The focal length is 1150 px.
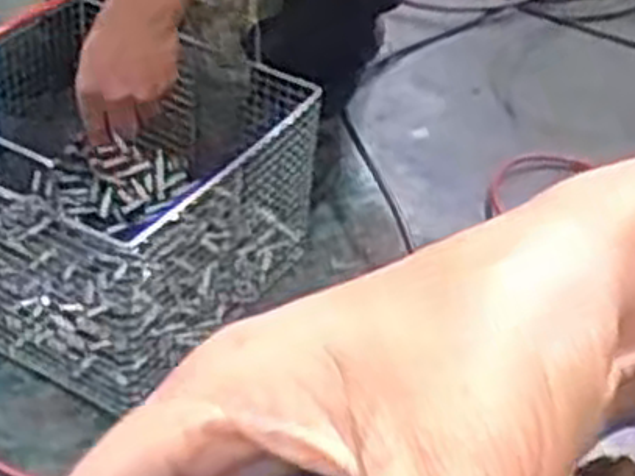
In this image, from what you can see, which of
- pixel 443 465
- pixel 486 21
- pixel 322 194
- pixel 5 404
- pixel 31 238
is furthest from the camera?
pixel 486 21

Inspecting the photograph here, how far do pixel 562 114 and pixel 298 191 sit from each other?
468 mm

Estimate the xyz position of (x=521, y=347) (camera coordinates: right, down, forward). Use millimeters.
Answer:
(36, 19, 203)

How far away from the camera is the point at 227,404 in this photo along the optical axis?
204 mm

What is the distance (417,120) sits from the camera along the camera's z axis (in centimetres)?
144.4

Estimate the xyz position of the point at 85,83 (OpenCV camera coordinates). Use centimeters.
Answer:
(-21.6, -14.4, 105.9)

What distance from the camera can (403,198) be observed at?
4.413 ft

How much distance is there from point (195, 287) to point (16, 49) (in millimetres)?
323

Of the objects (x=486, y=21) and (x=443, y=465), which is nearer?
(x=443, y=465)

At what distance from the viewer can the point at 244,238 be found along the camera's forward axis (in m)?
1.206

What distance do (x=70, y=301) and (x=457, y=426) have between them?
977 mm

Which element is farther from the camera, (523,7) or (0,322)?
(523,7)

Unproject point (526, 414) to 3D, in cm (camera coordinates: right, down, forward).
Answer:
(3.6, 3.0, 19.6)

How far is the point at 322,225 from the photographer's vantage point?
4.250 feet

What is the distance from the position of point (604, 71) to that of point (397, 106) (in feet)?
0.958

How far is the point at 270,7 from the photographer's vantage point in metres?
1.628

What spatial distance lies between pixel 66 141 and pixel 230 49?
0.824 feet

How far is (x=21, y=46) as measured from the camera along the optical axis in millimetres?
1215

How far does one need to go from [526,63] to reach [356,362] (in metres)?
1.416

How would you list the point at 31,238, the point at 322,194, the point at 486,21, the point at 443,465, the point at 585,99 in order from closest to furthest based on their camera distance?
the point at 443,465 → the point at 31,238 → the point at 322,194 → the point at 585,99 → the point at 486,21

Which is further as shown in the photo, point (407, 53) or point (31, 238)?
point (407, 53)

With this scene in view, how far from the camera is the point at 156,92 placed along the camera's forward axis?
1.092 metres

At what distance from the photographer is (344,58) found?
46.15 inches
